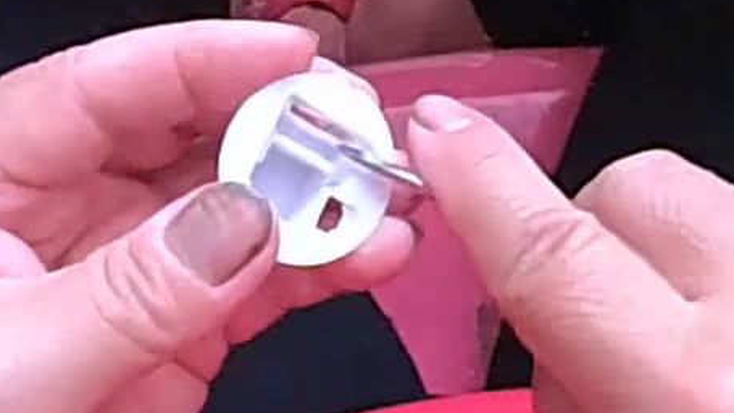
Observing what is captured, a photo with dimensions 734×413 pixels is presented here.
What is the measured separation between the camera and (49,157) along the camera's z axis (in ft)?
0.613

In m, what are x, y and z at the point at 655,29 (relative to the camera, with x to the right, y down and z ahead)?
(0.119, -0.074, 0.475)

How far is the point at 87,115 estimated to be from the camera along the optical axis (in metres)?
0.187

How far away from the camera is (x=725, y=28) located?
0.455 metres

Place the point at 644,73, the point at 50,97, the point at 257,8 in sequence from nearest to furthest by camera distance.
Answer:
the point at 50,97
the point at 644,73
the point at 257,8

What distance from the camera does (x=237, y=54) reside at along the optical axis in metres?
0.187

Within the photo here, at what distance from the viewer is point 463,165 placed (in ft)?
0.634

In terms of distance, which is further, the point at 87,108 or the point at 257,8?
the point at 257,8

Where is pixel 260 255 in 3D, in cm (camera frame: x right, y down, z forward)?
(-1.8, 0.8, 18.3)

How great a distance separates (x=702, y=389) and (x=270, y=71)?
3.30 inches

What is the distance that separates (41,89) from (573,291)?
0.094m

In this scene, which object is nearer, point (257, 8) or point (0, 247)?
point (0, 247)

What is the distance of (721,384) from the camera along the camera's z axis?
0.156m

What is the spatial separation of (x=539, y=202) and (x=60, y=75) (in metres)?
0.084

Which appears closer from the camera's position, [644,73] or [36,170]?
[36,170]

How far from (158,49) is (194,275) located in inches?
1.54

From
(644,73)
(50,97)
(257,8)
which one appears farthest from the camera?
(257,8)

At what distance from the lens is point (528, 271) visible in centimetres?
18.0

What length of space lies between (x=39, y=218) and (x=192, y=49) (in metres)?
0.043

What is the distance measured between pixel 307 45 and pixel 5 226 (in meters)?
0.062

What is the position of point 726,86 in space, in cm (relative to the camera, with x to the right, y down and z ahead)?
(14.1, -4.8, 45.7)

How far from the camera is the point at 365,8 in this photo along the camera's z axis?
701 millimetres

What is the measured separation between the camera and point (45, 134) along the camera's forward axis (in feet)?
0.609
